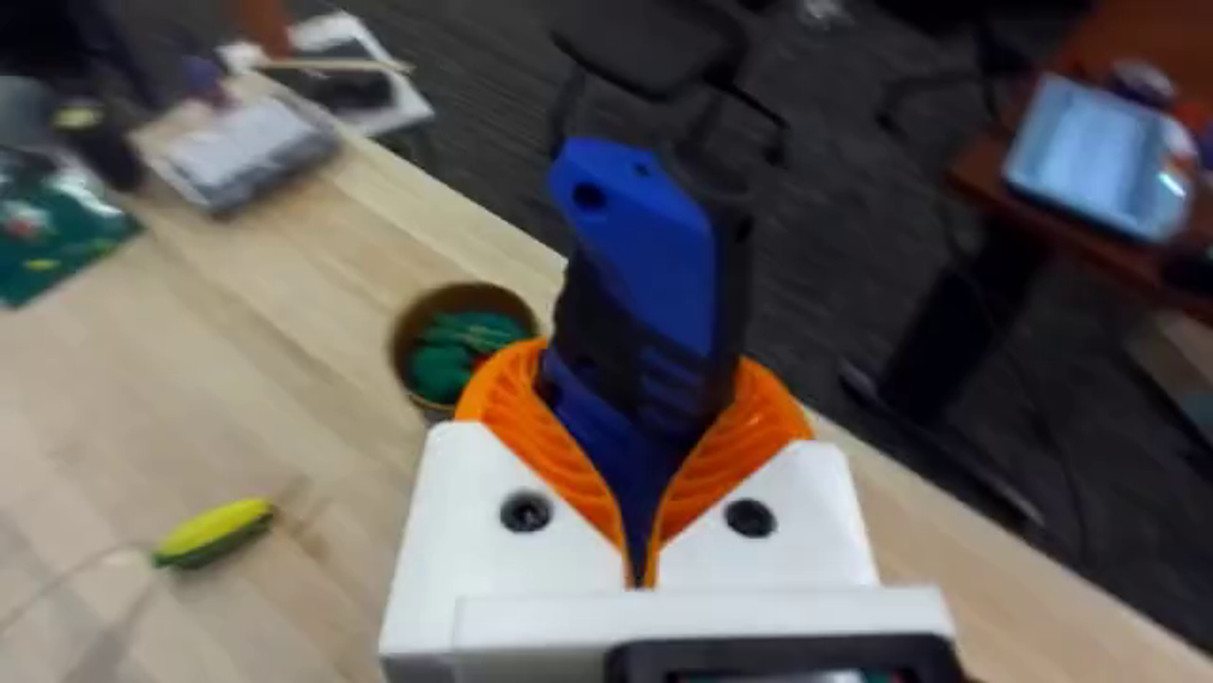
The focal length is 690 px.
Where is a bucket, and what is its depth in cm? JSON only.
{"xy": [421, 308], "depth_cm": 66.2}
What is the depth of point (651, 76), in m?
1.83
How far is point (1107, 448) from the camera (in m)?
1.81
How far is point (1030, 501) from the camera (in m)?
1.62
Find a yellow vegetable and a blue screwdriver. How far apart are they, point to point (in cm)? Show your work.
Yellow vegetable: pixel (215, 532), depth ≈ 57.7 cm
Blue screwdriver: pixel (635, 268), depth ≈ 15.5 cm
Offset in the image plane ≈ 38.3 cm
Depth offset = 57.7 - 15.5 = 42.2 cm
Straight-line distance = √(offset in the image plane² + depth offset²) = √(38.3² + 42.2²) = 57.0 cm
